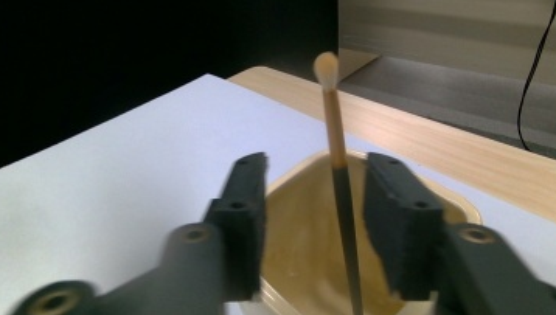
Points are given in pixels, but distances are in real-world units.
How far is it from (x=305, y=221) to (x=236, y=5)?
0.897 m

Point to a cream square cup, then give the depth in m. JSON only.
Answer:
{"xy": [300, 269], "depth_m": 0.194}

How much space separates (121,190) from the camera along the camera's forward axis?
1.163 ft

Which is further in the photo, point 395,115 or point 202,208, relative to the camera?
point 395,115

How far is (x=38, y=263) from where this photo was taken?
292 millimetres

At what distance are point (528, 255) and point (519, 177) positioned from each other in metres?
0.107

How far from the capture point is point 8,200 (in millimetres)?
372

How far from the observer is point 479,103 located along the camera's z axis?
1473mm

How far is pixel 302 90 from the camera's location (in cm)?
50.7

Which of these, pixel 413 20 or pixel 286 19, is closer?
pixel 286 19

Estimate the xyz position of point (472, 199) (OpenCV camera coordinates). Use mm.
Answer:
(155, 33, 263)

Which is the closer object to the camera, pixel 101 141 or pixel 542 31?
pixel 101 141

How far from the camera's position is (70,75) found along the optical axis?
2.447 feet

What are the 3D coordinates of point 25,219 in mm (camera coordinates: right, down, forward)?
(-253, 62, 342)

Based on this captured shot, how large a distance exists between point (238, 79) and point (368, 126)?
26.7cm

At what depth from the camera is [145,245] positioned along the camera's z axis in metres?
0.286

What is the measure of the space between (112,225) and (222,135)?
15.4 cm

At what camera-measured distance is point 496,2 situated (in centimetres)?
108.0

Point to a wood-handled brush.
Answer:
[337, 160]
